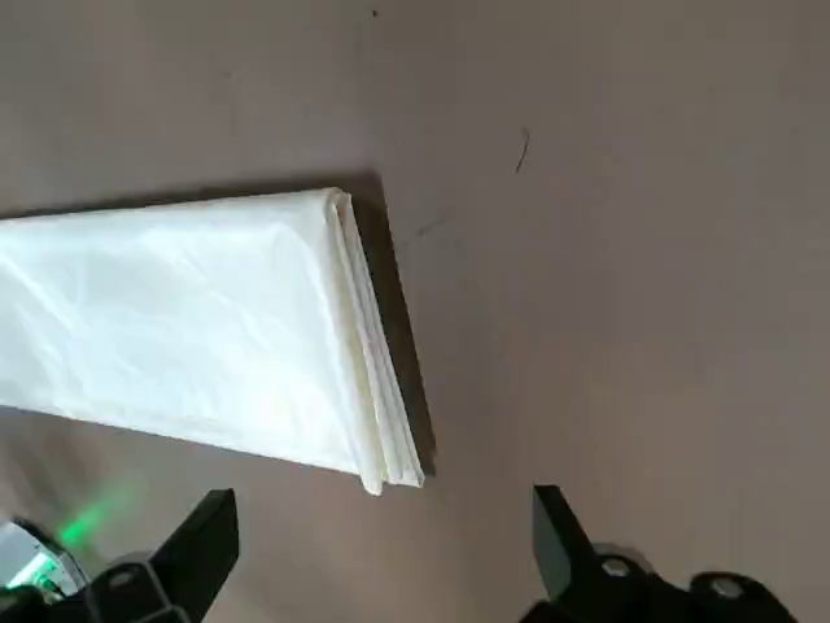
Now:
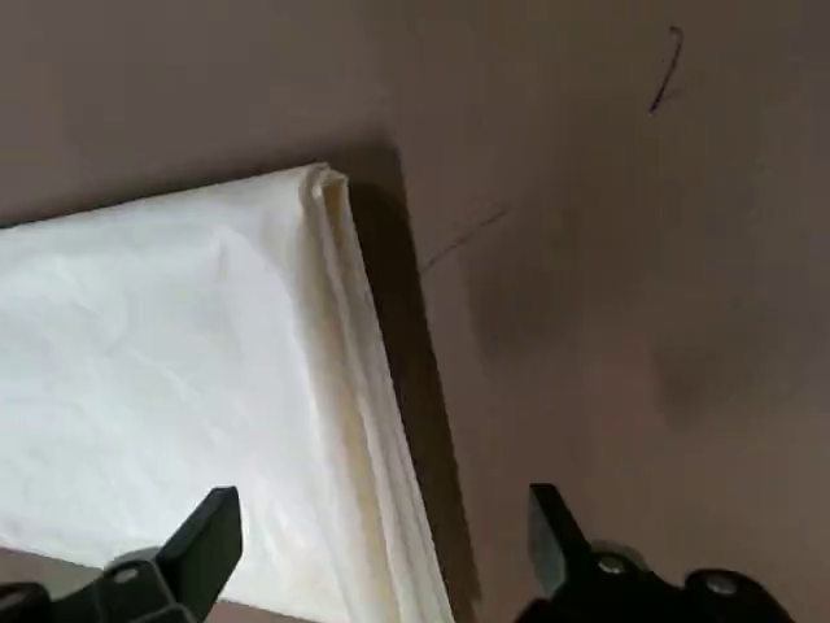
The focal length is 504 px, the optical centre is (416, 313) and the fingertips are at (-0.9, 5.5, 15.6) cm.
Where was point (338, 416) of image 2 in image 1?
[346, 335]
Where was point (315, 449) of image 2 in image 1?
[332, 357]
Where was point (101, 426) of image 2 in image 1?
[193, 343]
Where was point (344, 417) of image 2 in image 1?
[349, 336]
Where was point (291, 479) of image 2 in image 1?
[317, 377]
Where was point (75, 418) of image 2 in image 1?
[175, 338]
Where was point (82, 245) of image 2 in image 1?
[186, 225]
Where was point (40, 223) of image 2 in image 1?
[157, 208]
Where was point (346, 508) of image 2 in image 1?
[352, 392]
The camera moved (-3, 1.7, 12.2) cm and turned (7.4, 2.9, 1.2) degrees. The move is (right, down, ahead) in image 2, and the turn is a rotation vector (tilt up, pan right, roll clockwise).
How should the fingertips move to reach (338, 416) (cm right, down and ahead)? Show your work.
Same point in image 1: (346, 335)
Lens distortion: small
Corrected for the turn = (346, 335) rotated by (-7.4, -2.9, -1.2) degrees = (320, 403)
Disparity in x = 320 − 338 = -18 px
Pixels from centre = 320 − 416 = -96 px
Depth = (focal length × move right − pixels from centre × move ahead) ÷ disparity = (504 × (-3) − (-96) × 12.2) ÷ (-18) = (-1512 − (-1171.2)) ÷ (-18) = -340.8 ÷ (-18) = 18.9 cm
Right of the camera = (x − centre x) × depth ÷ focal length = (338 − 416) × 18.9 ÷ 504 = -2.9 cm
Down from the camera = (y − centre y) × depth ÷ focal length = (416 − 313) × 18.9 ÷ 504 = 3.9 cm
From the fingertips = (right, down, depth) − fingertips = (-2.9, 3.9, 18.9) − (-0.9, 5.5, 15.6) = (-2.0, -1.6, 3.3) cm
Is that point where the fingertips would close? no
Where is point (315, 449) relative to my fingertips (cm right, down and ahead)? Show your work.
Same point in image 1: (332, 357)
Lens distortion: small, but there's too little parallax to triangulate reliably
Depth ≈ 20.2 cm
Right of the camera = (x − centre x) × depth ÷ focal length = (315 − 416) × 20.2 ÷ 504 = -4.0 cm
Down from the camera = (y − centre y) × depth ÷ focal length = (449 − 313) × 20.2 ÷ 504 = 5.5 cm
From the fingertips = (right, down, depth) − fingertips = (-4.0, 5.5, 20.2) − (-0.9, 5.5, 15.6) = (-3.1, 0.0, 4.6) cm
Is that point where the fingertips would close? no
